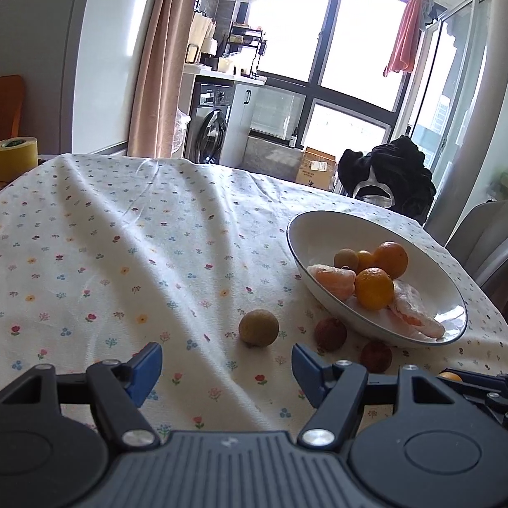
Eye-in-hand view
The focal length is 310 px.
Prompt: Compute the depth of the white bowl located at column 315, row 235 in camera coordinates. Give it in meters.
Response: I'd say 0.313 meters.

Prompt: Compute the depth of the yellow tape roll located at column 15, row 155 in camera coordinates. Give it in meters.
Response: I'd say 0.333 meters.

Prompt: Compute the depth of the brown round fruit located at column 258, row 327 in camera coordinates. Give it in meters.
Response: I'd say 0.202 meters.

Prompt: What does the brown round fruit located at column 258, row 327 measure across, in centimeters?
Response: Something like 2.8 centimeters.

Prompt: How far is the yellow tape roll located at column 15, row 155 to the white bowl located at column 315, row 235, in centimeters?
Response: Around 41.4 centimeters, point to point.

